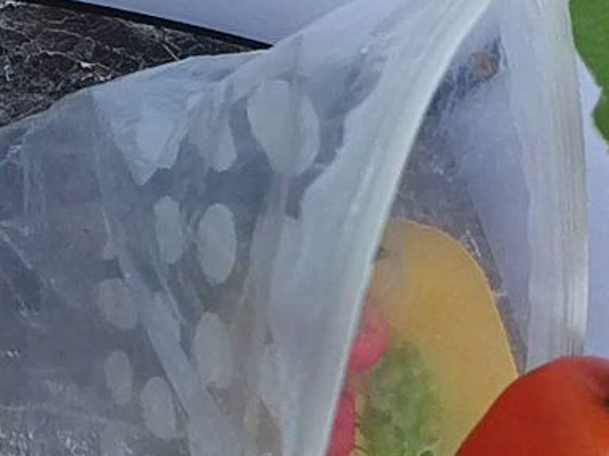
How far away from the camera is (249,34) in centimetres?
57.5

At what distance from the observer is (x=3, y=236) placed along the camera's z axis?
306 millimetres

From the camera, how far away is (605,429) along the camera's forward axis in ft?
0.223

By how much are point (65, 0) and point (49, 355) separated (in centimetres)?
33.5

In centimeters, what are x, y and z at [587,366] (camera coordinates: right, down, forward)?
(4.9, 2.4, 8.4)

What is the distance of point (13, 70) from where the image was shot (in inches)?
14.65

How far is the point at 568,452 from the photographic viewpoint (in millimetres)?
69

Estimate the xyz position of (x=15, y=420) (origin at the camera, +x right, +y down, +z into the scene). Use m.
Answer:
(-0.163, 0.109, 0.264)

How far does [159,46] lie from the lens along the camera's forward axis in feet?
1.570

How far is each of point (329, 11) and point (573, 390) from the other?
22.47 inches

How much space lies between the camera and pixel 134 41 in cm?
46.2

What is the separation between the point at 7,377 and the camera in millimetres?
274

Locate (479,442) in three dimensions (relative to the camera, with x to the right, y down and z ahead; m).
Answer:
(0.030, 0.036, 0.084)

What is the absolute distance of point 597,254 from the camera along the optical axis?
2.031 feet
